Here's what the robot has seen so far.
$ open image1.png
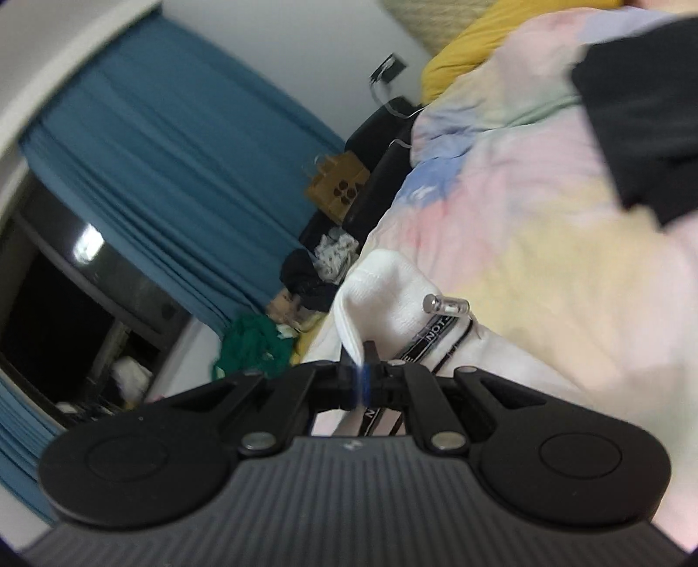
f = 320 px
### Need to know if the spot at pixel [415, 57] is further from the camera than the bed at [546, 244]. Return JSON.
{"estimate": true}

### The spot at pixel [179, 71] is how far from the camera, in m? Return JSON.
{"estimate_m": 1.64}

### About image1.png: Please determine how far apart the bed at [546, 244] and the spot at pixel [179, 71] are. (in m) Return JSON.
{"estimate_m": 2.36}

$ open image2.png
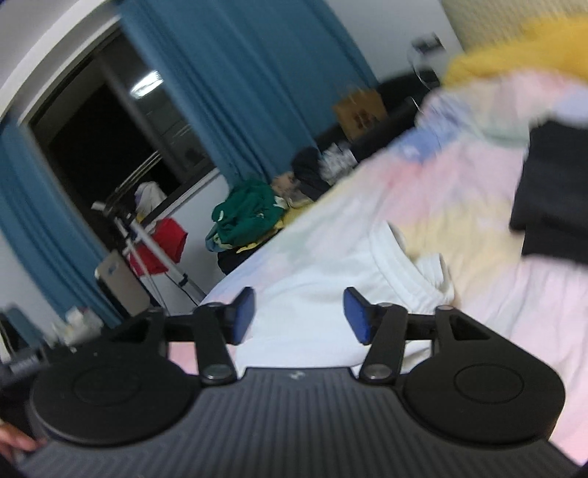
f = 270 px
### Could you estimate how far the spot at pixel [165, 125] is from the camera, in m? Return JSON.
{"estimate_m": 1.85}

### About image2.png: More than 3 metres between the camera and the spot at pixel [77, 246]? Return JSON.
{"estimate": false}

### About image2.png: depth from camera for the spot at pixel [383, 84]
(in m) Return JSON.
{"estimate_m": 1.69}

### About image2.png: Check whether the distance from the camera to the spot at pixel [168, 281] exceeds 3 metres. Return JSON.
{"estimate": false}

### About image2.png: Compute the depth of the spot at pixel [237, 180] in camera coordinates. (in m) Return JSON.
{"estimate_m": 1.92}

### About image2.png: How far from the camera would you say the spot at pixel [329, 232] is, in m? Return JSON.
{"estimate_m": 0.69}

